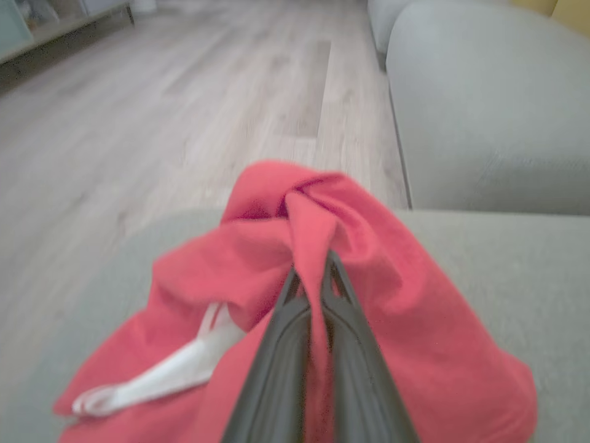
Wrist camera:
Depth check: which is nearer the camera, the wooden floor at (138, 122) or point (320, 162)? point (320, 162)
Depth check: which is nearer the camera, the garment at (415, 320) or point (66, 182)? the garment at (415, 320)
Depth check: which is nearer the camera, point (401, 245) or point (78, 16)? point (401, 245)
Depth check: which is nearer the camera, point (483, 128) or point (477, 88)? point (483, 128)
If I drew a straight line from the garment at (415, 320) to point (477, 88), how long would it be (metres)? 0.587 metres
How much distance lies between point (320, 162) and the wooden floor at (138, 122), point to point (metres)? 0.748 metres
